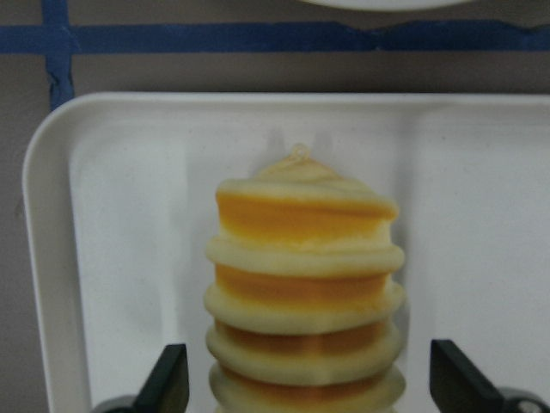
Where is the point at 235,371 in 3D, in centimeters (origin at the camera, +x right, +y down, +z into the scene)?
(-1.3, 5.0, 12.2)

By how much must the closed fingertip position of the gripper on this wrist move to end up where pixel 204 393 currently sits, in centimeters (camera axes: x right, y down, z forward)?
(-4.2, 2.2, 1.0)

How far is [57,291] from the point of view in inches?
6.26

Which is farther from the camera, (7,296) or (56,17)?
(7,296)

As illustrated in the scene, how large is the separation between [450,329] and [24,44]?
19.6 cm

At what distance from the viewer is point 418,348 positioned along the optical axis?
6.23 inches

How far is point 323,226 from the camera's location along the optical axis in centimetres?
11.2

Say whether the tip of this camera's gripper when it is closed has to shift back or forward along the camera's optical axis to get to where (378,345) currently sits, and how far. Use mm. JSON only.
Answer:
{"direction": "back", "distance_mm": 40}

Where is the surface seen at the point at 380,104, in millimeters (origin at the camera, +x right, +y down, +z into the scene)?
(34, -34, 133)

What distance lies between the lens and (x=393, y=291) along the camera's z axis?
0.13 meters

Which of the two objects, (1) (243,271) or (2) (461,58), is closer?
(1) (243,271)

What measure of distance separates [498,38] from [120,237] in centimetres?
15.6

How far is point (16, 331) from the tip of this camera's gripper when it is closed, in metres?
0.13

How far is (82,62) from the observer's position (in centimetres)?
14.9

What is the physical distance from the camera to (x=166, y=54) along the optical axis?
5.74 inches

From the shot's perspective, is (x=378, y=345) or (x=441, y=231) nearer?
(x=378, y=345)

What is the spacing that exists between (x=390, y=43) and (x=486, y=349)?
4.79 inches

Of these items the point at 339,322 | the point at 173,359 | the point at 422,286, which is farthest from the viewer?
the point at 422,286

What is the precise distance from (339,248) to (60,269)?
11.4 centimetres

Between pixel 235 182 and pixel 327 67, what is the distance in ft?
0.18

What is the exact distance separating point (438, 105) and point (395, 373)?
8.9 cm

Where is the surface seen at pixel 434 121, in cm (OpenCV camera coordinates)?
(5.5, -3.0, 14.1)

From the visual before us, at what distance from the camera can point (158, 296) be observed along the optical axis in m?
0.16

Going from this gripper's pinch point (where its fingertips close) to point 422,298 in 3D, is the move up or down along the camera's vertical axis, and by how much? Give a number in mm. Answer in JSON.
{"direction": "up", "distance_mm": 22}

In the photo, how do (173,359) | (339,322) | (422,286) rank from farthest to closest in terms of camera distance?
(422,286) → (173,359) → (339,322)

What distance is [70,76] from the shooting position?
0.494 ft

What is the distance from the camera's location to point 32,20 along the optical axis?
0.15m
